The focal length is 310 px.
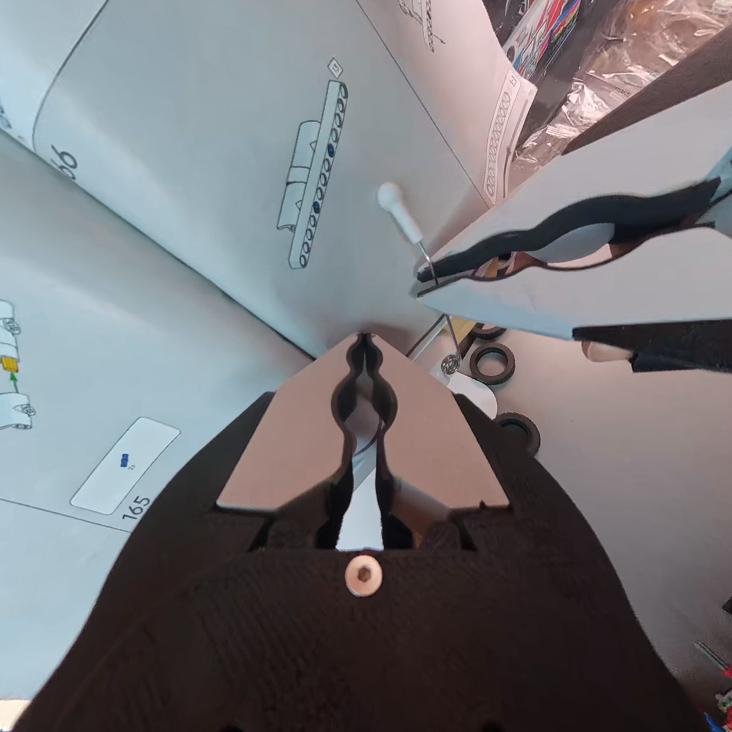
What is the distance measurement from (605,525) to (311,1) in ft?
1.15

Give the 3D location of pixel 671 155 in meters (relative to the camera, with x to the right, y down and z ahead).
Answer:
(0.085, -0.059, 0.086)

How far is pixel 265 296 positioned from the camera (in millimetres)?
125

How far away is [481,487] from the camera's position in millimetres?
69

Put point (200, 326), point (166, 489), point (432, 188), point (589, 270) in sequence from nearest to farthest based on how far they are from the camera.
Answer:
point (166, 489) < point (589, 270) < point (200, 326) < point (432, 188)

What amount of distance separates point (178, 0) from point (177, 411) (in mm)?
132

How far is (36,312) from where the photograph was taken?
0.10 meters

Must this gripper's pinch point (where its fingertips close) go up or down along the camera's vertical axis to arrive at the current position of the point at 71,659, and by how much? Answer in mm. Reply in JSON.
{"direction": "down", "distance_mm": 57}

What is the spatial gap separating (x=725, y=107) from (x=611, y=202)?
28mm

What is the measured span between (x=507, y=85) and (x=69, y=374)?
24.5cm

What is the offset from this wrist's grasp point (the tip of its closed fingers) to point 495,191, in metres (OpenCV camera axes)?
(0.070, -0.080, 0.014)

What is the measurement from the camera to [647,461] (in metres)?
0.24

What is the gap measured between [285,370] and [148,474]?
0.07 meters

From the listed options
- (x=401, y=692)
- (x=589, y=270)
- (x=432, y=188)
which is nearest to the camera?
(x=401, y=692)

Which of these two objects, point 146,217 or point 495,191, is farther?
point 495,191

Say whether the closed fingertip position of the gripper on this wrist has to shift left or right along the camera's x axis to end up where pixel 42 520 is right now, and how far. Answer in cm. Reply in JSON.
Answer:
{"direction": "left", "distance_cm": 11.8}

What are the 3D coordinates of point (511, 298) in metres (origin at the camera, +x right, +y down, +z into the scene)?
(0.051, -0.024, 0.109)

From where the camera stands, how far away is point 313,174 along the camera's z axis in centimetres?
11.7

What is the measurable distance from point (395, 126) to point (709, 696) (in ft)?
1.22

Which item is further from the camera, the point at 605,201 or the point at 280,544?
the point at 605,201

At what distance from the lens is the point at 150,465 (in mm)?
127

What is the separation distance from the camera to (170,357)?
0.394 feet

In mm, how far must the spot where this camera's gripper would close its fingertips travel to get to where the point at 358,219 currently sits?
53

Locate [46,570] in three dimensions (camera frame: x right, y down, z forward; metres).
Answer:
(-0.118, 0.075, 0.113)

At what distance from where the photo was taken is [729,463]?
0.725 feet

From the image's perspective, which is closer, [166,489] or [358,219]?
[166,489]

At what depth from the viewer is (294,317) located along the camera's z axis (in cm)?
13.3
